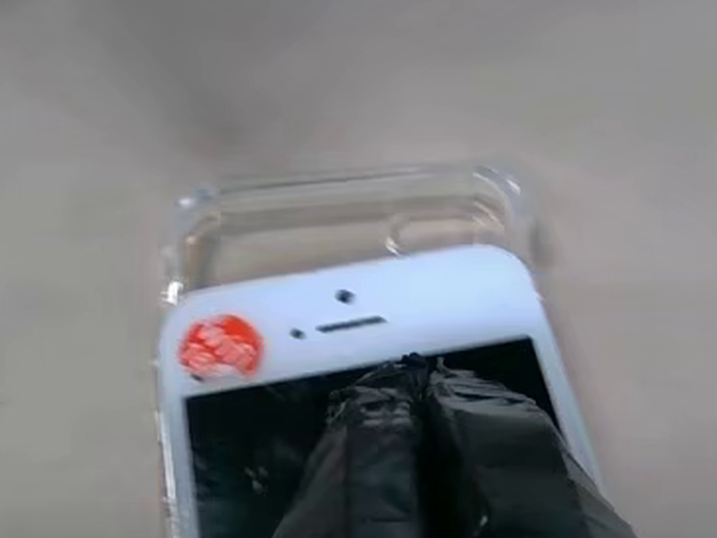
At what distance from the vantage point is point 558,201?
13.6 centimetres

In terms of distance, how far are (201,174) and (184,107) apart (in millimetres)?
15

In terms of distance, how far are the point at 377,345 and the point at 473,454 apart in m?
0.047

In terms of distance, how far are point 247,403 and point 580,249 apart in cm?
6.2

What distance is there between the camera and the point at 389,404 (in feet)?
0.282

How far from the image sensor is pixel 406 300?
0.387ft

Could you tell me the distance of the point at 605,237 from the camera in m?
0.133

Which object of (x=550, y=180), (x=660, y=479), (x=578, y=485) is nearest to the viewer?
(x=578, y=485)

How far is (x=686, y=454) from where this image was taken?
115mm

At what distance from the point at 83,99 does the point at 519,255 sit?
0.278 ft

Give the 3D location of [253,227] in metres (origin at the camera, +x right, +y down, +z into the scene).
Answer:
(-0.018, -0.007, 0.134)

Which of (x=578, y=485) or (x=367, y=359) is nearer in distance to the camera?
(x=578, y=485)

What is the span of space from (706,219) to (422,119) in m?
0.052

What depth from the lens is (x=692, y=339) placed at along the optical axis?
124mm

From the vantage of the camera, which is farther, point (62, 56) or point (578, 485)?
point (62, 56)

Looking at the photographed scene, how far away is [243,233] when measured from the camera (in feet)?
0.438

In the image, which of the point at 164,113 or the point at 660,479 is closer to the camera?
the point at 660,479

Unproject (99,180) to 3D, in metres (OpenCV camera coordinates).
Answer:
(-0.046, -0.016, 0.138)

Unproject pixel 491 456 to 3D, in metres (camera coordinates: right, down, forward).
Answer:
(0.012, 0.017, 0.068)

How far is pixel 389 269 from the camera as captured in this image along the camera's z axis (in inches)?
4.73

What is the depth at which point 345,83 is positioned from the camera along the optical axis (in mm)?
148

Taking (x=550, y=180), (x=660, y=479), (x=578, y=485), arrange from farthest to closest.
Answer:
(x=550, y=180) > (x=660, y=479) > (x=578, y=485)

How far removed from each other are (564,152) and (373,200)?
0.115ft
